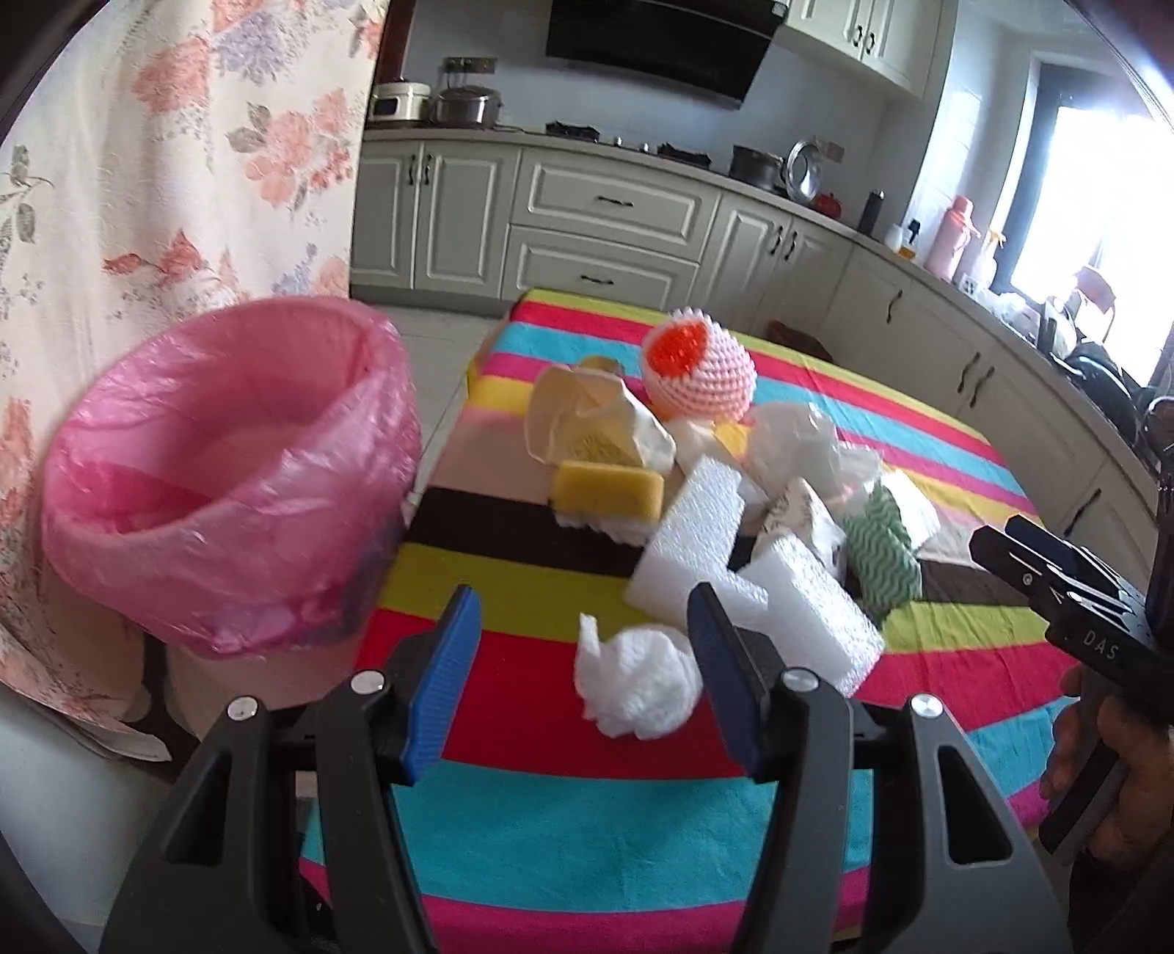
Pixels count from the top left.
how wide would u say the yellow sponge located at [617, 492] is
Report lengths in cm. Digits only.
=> 2.5
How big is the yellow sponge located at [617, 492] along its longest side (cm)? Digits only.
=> 5.3
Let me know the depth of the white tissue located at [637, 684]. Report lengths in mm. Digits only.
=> 150
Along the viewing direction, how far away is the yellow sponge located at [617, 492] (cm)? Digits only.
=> 21.1
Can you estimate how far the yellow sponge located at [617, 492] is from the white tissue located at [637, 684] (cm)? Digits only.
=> 9.1
